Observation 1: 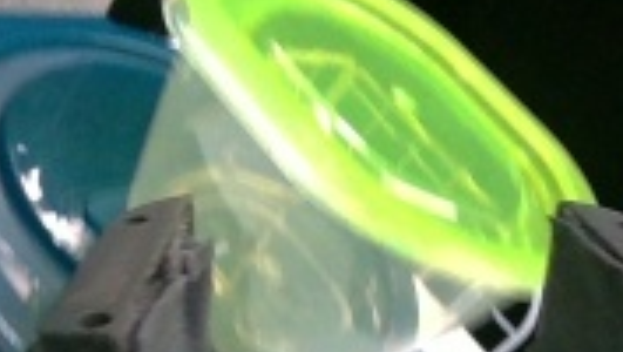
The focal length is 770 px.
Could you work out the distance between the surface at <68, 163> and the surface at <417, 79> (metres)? 0.093 m.
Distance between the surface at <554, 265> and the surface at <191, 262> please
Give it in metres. 0.050 m.
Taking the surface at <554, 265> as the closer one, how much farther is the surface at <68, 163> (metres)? 0.091 m.
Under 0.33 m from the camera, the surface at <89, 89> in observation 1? Yes.
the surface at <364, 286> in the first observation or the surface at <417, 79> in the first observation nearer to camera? The surface at <364, 286> in the first observation.
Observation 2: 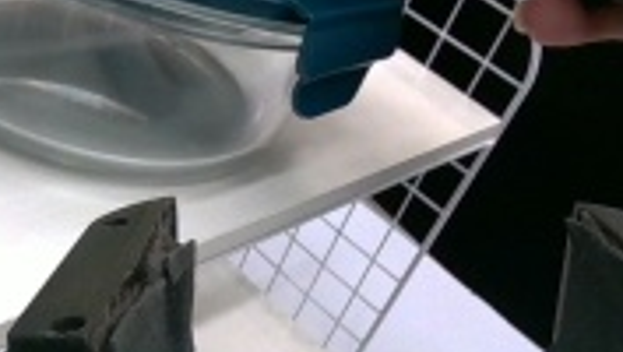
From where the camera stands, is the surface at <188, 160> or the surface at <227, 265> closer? The surface at <188, 160>.
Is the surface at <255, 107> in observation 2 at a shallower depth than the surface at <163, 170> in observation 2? No.
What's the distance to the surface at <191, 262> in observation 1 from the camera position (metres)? 0.095 m.
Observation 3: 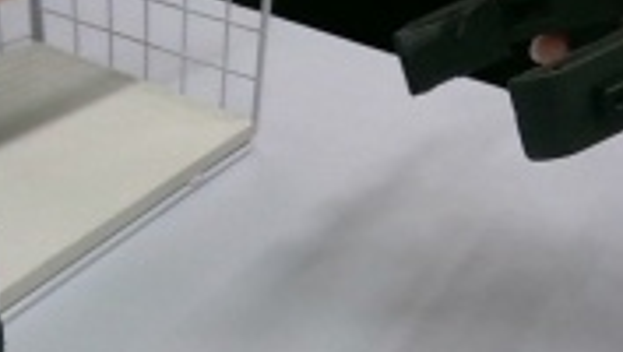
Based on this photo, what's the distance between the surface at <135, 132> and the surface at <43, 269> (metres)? 0.112 m.
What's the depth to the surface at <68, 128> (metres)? 0.378 m.
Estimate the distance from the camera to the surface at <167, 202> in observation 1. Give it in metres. 0.110 m.
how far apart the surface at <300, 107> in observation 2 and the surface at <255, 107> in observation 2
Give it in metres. 0.062 m.
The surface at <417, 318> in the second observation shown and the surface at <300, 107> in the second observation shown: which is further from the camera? The surface at <417, 318> in the second observation shown.
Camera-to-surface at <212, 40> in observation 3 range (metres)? 0.539 m.
